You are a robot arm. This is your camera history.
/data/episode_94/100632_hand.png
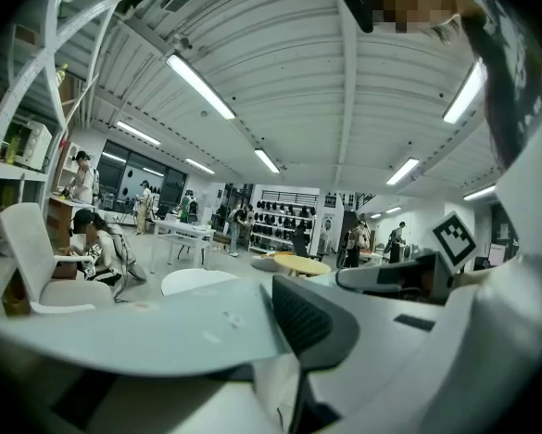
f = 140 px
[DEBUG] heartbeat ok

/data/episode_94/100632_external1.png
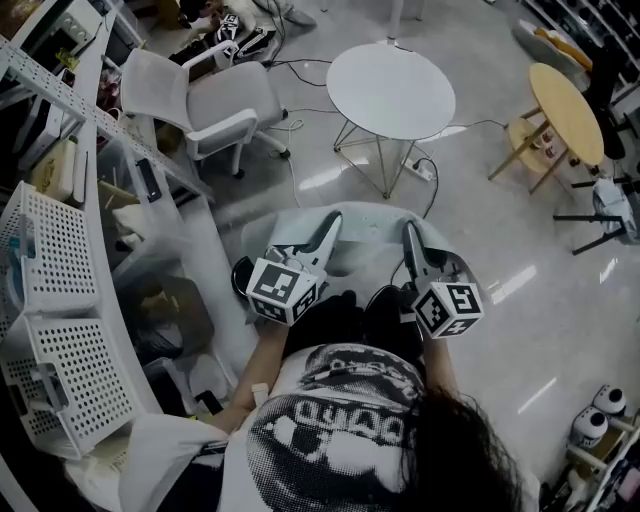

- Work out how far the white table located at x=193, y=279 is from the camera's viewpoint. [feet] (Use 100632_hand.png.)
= 2.2
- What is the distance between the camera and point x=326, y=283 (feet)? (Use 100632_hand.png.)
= 0.6
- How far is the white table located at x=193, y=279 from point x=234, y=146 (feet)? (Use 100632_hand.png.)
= 11.5
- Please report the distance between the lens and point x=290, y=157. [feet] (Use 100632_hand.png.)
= 11.5
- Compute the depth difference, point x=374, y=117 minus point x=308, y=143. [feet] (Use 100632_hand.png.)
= -3.9
